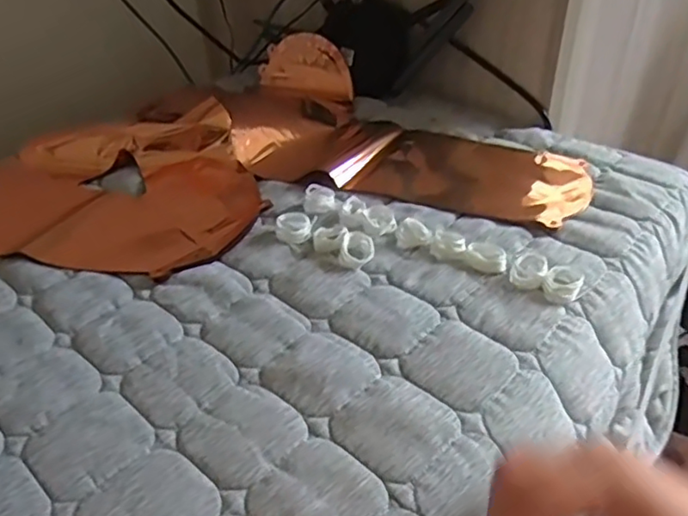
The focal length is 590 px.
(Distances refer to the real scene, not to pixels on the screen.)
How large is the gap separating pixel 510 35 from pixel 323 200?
0.28 metres

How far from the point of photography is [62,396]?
390 millimetres

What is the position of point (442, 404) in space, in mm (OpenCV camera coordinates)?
(61, 91, 370)

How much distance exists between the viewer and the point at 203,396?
1.260 feet

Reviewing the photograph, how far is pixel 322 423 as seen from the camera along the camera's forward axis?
366 millimetres

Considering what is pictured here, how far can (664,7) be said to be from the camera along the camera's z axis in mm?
800

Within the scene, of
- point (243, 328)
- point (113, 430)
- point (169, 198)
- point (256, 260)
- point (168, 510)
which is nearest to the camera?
point (168, 510)

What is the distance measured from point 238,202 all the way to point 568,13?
37.2cm

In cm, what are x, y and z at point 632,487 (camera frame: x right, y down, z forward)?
(12.5, 9.9, 25.7)

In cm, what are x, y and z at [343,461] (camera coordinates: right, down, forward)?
(0.0, 11.7, 34.2)

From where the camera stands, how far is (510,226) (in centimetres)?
50.6

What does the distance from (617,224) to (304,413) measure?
1.017ft

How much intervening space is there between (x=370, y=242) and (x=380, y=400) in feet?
0.50

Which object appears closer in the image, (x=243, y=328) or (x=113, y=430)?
(x=113, y=430)

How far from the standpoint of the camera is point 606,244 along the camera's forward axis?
0.47m

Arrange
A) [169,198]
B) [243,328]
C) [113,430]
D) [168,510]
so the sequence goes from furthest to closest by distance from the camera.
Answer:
[169,198] > [243,328] > [113,430] > [168,510]

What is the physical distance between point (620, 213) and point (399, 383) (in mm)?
272

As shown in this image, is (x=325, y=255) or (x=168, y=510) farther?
(x=325, y=255)

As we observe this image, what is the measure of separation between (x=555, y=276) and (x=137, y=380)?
1.010 ft

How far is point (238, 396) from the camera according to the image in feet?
1.25

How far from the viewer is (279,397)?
1.246 feet

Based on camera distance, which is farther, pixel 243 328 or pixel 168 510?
pixel 243 328

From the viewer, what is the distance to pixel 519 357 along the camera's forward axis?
399 mm
